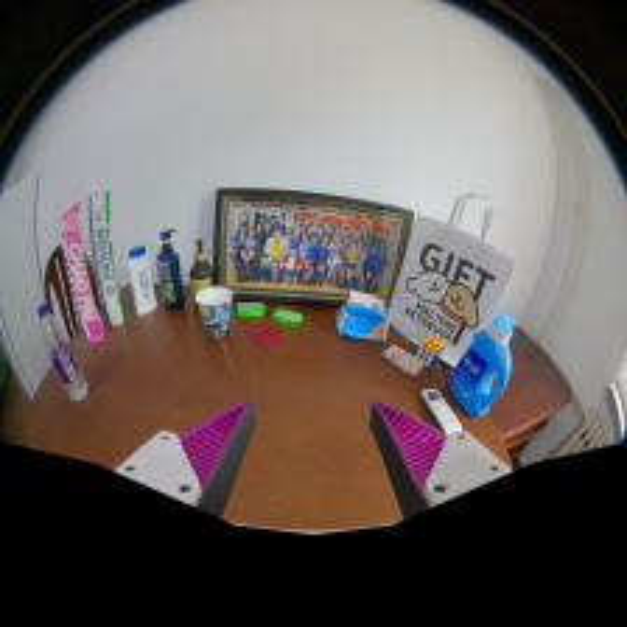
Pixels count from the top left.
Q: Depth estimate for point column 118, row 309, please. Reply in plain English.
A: Measured from the camera, point column 118, row 309 is 52.9 centimetres away.
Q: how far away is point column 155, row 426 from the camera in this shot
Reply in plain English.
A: By my estimate, point column 155, row 426 is 33.6 centimetres from the camera.
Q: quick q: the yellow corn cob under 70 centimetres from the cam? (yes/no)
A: I can't spot any yellow corn cob.
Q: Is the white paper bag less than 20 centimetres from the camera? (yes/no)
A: no
